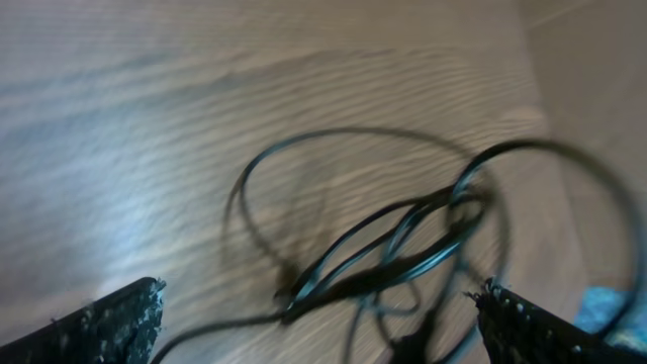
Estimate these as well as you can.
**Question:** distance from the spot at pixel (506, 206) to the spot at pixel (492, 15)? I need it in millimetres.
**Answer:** Somewhere around 363 mm.

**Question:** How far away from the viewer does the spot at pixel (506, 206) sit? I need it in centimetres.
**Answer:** Its depth is about 51.9 cm.

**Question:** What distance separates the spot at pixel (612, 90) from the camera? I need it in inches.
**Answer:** It's about 24.9 in away.

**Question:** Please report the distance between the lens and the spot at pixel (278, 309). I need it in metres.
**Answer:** Roughly 0.247 m.

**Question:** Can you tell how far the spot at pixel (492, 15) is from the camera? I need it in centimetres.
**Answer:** Roughly 60.8 cm.

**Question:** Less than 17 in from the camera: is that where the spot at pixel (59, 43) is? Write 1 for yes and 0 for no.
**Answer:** 1

